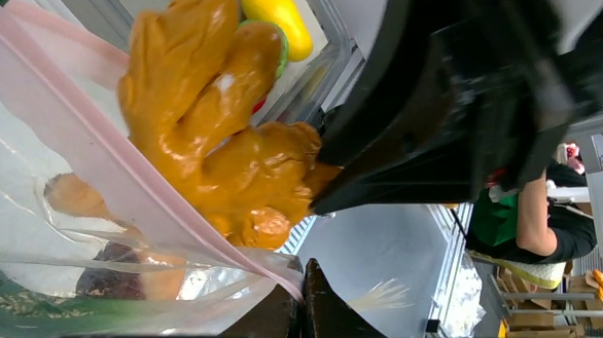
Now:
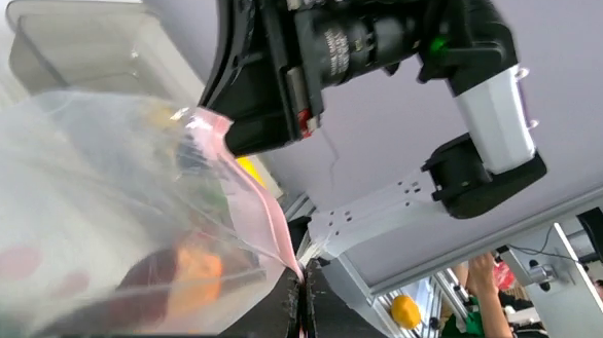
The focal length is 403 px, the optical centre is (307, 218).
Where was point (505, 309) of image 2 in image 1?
[547, 184]
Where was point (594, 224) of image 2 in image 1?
out of view
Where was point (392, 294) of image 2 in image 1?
hidden
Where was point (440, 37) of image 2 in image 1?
out of view
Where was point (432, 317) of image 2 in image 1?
hidden
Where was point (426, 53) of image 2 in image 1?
out of view
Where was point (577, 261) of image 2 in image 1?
out of view
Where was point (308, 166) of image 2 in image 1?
[363, 2]
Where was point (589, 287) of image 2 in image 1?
out of view
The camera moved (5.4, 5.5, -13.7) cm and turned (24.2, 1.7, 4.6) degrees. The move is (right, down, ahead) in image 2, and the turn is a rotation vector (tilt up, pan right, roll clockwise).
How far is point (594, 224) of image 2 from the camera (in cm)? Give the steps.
Same point in image 1: out of view, so can't triangulate
Depth ≈ 84.3 cm
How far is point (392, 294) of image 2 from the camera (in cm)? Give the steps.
Same point in image 1: hidden, so can't triangulate
Depth ≈ 105.8 cm
